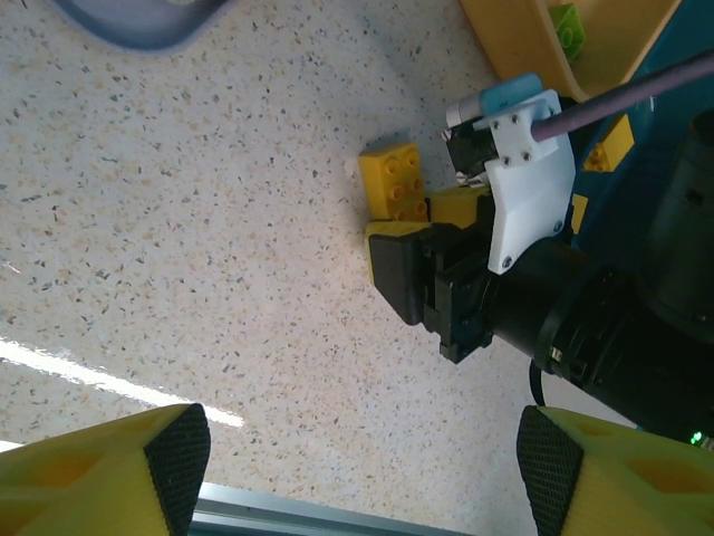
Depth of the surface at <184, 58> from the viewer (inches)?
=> 7.9 inches
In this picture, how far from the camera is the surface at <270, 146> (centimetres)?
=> 23.3 centimetres
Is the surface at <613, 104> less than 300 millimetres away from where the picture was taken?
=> yep
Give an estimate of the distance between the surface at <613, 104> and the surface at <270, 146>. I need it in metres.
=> 0.160 metres
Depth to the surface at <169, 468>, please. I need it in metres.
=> 0.076 metres
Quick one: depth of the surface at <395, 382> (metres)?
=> 0.338 metres
